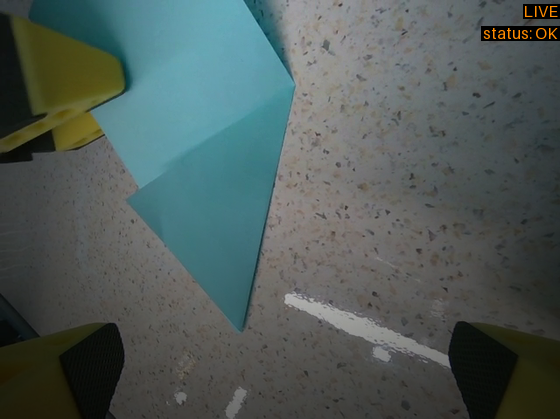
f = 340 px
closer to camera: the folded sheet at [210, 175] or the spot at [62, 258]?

the folded sheet at [210, 175]

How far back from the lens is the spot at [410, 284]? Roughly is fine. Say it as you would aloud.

thirteen centimetres

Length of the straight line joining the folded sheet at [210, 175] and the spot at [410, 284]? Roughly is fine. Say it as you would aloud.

ten centimetres

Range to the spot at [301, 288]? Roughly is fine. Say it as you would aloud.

sixteen centimetres

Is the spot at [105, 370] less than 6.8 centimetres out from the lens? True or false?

false

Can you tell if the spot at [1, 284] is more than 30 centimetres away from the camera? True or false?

true

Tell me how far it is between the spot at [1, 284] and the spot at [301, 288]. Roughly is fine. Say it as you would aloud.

fifty-seven centimetres

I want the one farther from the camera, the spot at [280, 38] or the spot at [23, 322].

the spot at [23, 322]

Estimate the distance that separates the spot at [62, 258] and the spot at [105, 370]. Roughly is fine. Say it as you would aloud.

thirty-one centimetres

